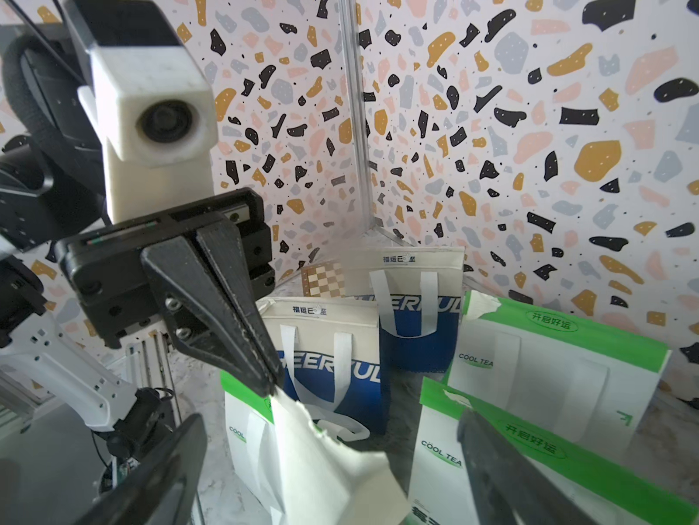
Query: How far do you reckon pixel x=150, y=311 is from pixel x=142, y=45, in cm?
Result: 12.0
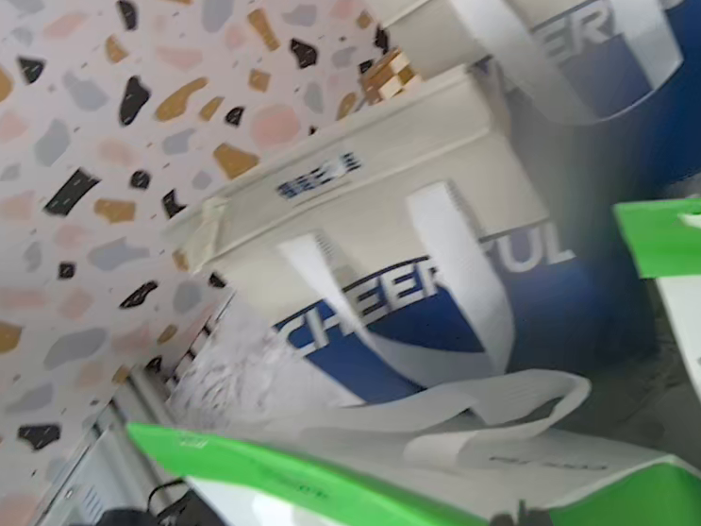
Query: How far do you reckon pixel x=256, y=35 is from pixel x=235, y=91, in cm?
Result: 6.7
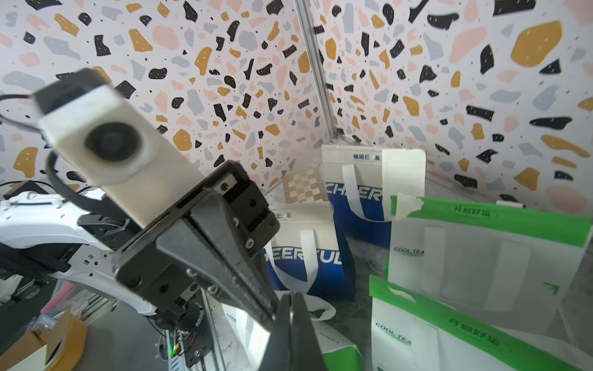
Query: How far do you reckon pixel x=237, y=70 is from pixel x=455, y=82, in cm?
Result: 59.6
